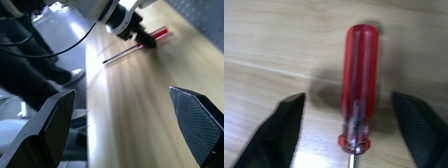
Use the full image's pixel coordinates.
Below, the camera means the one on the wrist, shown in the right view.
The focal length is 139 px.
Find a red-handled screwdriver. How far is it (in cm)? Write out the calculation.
Pixel: (359, 80)
Edge pixels: (341, 94), (374, 97)
Size in pixels = sqrt((374 - 341)^2 + (97 - 94)^2) = 33 px
Actual size: about 2.3 cm
Distance from the camera = focal length * actual size / size in pixels = 139 * 2.3 / 33 = 9.7 cm
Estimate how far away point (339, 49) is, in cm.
11.2
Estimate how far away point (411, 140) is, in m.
0.08
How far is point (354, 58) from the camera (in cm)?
9.4
